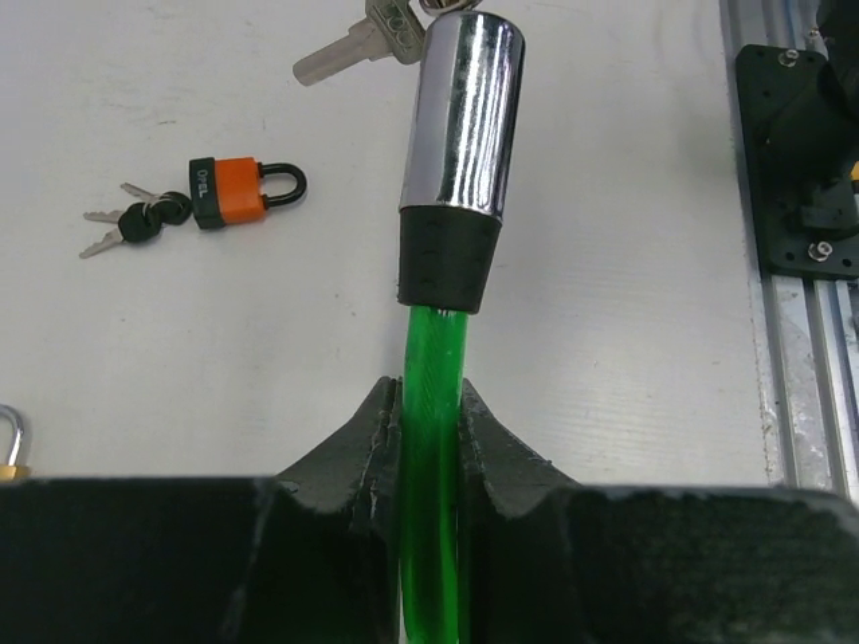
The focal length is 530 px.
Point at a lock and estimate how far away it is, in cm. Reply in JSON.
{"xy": [224, 187], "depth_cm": 33.3}
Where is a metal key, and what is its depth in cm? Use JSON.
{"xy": [392, 30], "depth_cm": 11.8}
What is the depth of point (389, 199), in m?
0.360
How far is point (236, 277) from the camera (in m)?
0.336
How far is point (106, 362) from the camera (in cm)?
31.4
